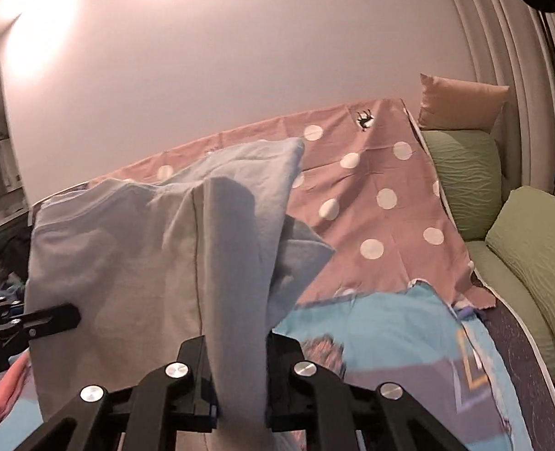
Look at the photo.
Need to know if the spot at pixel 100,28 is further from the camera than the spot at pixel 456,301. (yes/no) Yes.
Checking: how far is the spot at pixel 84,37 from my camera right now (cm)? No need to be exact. 105 cm.
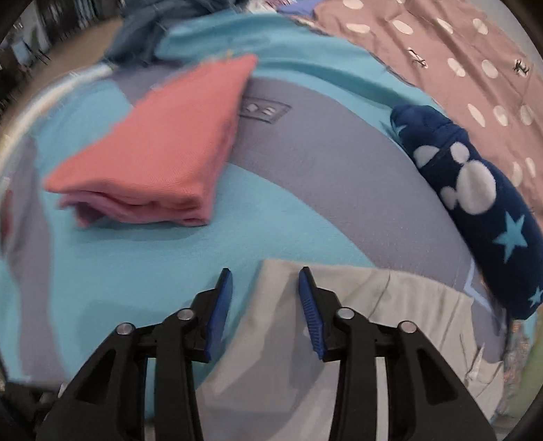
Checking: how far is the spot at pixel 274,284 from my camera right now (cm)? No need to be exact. 12 cm.
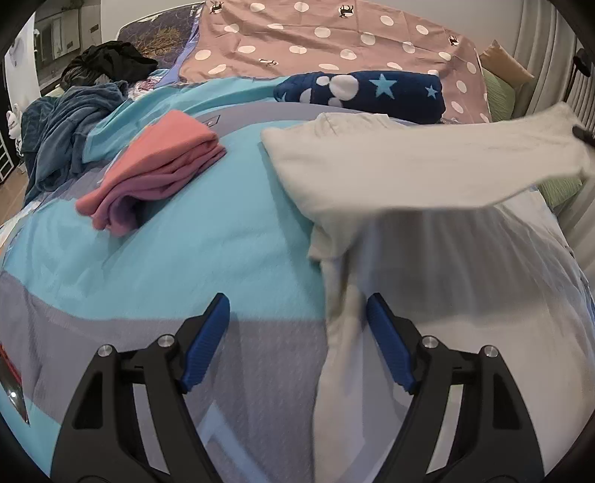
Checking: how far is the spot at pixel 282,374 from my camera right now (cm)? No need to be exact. 11 cm.
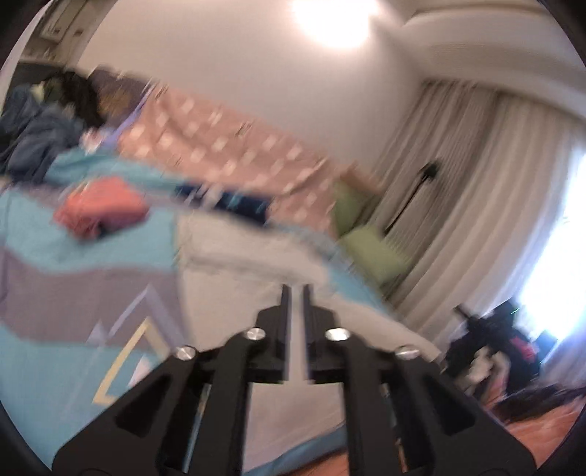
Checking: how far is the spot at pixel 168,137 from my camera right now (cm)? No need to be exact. 102 cm.
